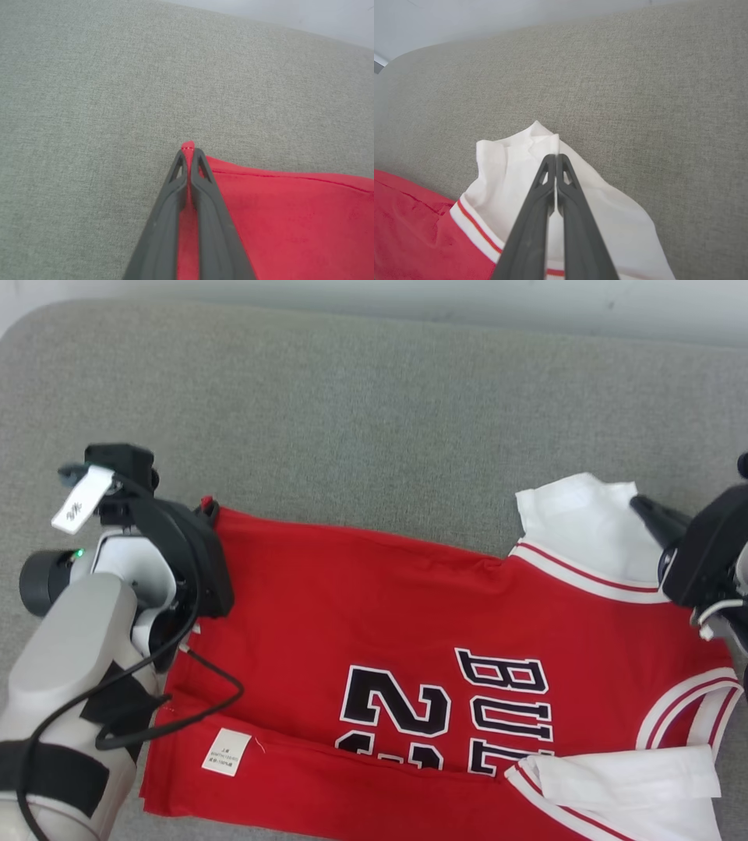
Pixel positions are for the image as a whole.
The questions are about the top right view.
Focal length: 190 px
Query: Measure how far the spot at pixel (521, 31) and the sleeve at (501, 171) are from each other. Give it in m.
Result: Approx. 0.199 metres
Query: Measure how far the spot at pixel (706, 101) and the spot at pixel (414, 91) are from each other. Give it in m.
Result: Approx. 0.375 metres
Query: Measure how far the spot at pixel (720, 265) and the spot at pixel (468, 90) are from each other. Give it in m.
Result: Approx. 0.272 metres
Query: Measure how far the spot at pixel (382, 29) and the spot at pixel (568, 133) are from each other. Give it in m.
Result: Approx. 0.830 metres
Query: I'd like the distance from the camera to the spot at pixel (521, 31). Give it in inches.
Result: Approx. 10.1 inches
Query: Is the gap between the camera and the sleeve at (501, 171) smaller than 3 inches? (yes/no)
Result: No
